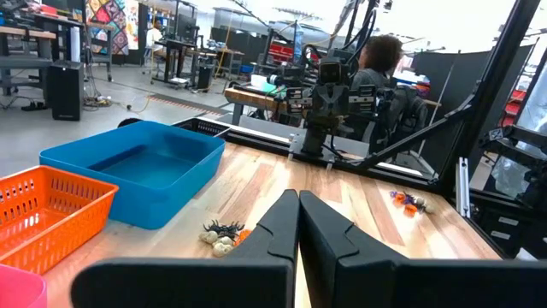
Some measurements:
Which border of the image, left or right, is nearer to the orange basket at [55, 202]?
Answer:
Left
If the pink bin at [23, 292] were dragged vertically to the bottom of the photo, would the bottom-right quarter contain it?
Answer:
No
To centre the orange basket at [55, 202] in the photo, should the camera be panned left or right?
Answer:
Left
